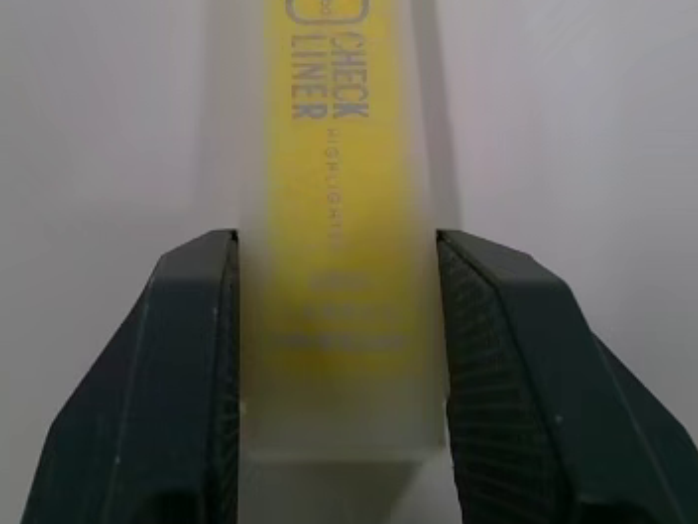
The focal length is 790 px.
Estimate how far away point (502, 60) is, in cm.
12.3
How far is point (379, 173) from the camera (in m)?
0.09
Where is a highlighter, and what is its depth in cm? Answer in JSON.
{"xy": [336, 237], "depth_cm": 9.0}
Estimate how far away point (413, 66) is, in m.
0.10
